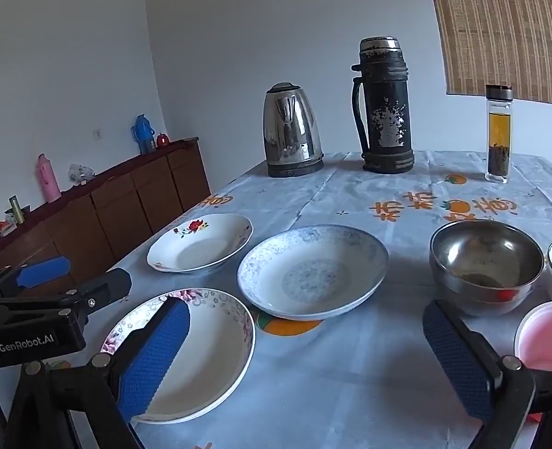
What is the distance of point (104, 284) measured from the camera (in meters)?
0.147

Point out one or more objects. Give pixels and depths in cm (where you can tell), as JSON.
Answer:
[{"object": "steel bowl", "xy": [486, 265], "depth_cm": 24.0}, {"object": "table", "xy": [348, 416], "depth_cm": 17.7}, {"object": "pink-flowered plate", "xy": [184, 355]}]

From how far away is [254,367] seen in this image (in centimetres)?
24.1

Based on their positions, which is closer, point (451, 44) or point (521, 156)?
point (521, 156)

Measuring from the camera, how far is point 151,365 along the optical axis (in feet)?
0.271

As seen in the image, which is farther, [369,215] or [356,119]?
[356,119]

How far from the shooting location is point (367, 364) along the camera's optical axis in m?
0.218

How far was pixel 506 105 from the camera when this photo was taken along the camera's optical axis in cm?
40.3

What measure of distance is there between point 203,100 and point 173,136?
58.9 centimetres

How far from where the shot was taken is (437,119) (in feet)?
5.119

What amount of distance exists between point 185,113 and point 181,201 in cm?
85.2

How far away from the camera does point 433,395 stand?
0.170 meters

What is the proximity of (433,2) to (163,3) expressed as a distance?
7.984 ft

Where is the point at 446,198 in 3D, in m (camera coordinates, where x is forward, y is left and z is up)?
(0.461, -0.320, 0.048)

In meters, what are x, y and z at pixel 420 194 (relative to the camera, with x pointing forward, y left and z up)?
(0.498, -0.281, 0.058)

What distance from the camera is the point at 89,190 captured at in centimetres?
166.7

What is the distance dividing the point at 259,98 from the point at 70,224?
66.45 inches

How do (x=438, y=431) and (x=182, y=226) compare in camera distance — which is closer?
(x=438, y=431)
